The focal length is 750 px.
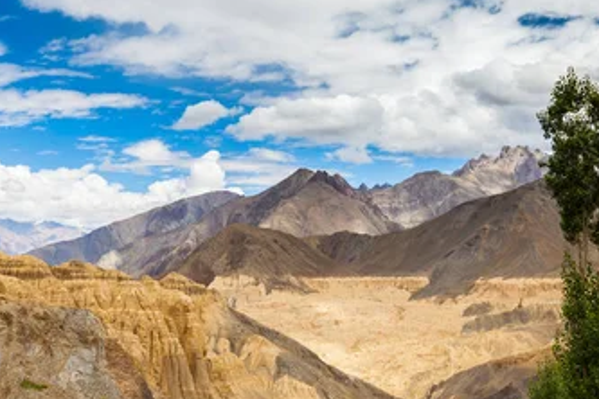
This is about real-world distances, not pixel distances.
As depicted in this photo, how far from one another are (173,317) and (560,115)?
4634 centimetres

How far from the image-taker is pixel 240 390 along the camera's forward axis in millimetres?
69612

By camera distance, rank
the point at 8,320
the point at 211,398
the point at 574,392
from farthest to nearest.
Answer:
1. the point at 211,398
2. the point at 8,320
3. the point at 574,392

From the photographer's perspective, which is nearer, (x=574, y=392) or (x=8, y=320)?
(x=574, y=392)

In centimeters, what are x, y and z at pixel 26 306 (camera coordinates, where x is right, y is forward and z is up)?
(-1485, 3906, -583)

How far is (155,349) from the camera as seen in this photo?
54644 mm

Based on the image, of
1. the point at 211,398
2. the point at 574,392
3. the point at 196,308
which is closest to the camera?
the point at 574,392

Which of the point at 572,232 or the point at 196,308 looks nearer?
the point at 572,232

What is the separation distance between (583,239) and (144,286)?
57.8m

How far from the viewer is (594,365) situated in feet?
62.8

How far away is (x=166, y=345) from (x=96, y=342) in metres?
16.4

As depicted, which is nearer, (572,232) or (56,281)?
(572,232)

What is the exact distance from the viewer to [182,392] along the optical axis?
2163 inches

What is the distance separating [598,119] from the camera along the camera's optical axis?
20737 mm

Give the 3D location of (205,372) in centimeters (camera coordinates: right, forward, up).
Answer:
(-770, 6047, -1426)

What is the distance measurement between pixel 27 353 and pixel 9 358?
106cm

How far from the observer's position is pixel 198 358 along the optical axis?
60125 millimetres

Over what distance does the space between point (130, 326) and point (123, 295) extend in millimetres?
9003

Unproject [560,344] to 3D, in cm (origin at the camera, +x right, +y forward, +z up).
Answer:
(690, 2090, -390)

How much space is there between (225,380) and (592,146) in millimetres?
50369

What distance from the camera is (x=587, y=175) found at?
818 inches

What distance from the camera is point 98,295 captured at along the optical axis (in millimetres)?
63407

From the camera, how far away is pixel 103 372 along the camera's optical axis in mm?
38677
